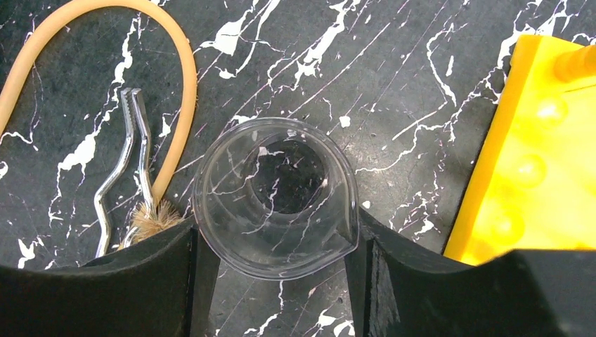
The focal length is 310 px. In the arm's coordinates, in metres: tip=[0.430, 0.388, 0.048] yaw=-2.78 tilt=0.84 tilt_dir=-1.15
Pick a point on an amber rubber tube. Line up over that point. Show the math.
Amber rubber tube: pixel (55, 22)
Spot straight below the gripper: (286, 200)
Gap right in the picture ≈ -0.129 m
Gap up in the picture ≈ 0.100 m
Picture right, in the arm's axes = (cos(yaw), sin(yaw)) = (cos(-2.78), sin(-2.78)) = (-0.935, -0.354)
Picture up, in the arm's axes = (-sin(yaw), cos(yaw)) = (0.354, -0.935)
Move = gap right × picture right + gap up × picture up = -0.129 × (-0.935, -0.354) + 0.100 × (0.354, -0.935) = (0.156, -0.048) m
Target = tip + move = (0.430, 0.388) + (0.156, -0.048) = (0.586, 0.340) m
Length of the move = √(0.156² + (-0.048)²) = 0.163 m
Lined up before the move (within 0.02 m)? 0.163 ≥ 0.02, so no
